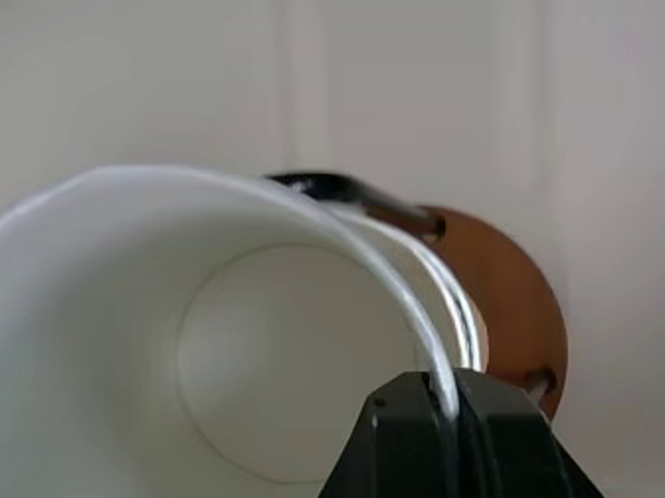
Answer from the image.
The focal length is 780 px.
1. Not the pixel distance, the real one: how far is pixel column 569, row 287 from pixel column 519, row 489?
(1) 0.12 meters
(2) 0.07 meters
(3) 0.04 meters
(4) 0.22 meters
(4)
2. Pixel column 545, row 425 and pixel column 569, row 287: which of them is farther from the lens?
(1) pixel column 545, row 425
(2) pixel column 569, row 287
(2)
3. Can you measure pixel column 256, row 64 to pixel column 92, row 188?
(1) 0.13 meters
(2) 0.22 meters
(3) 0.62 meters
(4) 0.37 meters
(2)
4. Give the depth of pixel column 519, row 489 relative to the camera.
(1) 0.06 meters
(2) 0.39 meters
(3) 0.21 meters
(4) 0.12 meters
(1)
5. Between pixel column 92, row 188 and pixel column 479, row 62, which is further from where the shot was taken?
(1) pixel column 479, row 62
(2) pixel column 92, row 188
(1)
